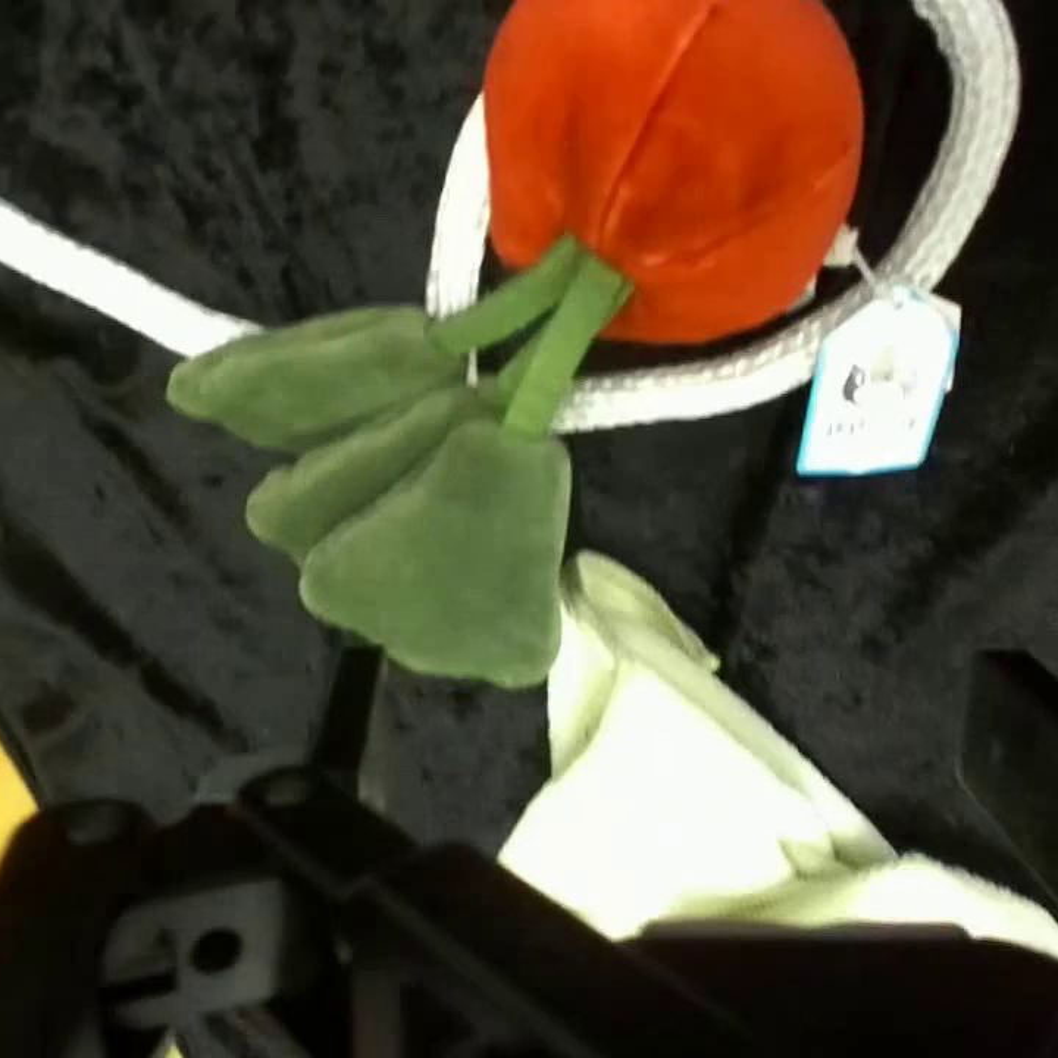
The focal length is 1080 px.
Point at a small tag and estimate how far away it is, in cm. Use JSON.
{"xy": [880, 385], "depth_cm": 26.9}
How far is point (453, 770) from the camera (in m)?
0.345
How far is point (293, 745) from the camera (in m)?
0.352
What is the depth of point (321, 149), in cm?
27.7
